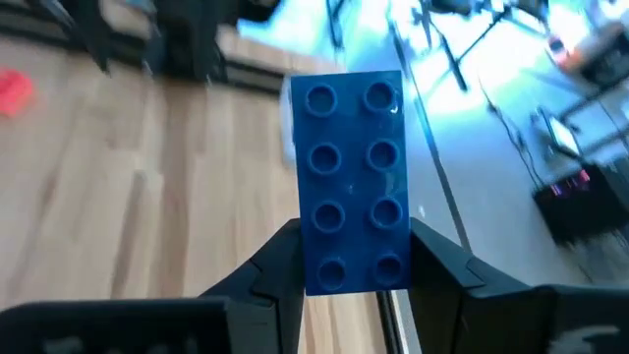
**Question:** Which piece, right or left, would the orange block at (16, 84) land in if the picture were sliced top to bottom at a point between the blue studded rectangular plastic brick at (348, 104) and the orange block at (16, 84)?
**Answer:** Left.

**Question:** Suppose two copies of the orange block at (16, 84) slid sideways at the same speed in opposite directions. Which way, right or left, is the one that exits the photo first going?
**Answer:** Left.

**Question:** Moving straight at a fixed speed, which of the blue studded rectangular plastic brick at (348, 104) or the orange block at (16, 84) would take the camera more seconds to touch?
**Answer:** The orange block.

